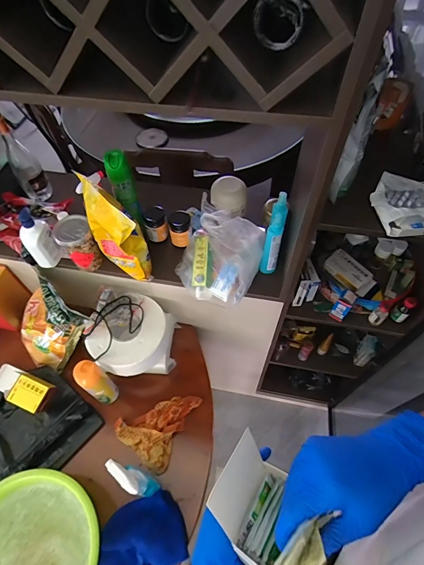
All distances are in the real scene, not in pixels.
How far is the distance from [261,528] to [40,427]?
83.2cm

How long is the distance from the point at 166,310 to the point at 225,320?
0.191 metres

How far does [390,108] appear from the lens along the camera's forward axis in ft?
2.378

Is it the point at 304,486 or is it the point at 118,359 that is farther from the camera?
the point at 118,359

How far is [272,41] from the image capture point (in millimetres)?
487

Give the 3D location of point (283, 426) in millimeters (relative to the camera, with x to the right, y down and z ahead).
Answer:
(351, 703, 1625)

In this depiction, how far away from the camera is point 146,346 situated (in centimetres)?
92.3

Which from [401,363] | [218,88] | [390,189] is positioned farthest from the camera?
[401,363]

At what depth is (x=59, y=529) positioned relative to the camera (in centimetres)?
78.4

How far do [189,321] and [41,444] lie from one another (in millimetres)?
535

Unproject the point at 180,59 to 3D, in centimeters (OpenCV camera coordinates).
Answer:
(-4.3, -30.5, 45.5)

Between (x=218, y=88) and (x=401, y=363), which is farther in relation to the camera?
(x=401, y=363)

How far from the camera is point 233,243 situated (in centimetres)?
83.7

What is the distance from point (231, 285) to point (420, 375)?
77.5 centimetres

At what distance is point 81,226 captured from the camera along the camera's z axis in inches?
33.92

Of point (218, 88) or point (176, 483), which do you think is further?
point (176, 483)

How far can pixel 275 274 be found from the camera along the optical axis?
938mm

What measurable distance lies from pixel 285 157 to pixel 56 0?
1.126m

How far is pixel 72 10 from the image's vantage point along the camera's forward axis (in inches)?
17.01

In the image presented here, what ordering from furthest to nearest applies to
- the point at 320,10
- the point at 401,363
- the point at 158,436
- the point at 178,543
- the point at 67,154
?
the point at 67,154 > the point at 401,363 > the point at 158,436 > the point at 178,543 > the point at 320,10

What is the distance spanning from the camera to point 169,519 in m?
0.800

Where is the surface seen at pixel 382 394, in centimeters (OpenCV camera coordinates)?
(65.0, 42.7, 126.9)

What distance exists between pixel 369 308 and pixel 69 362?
90.7 cm
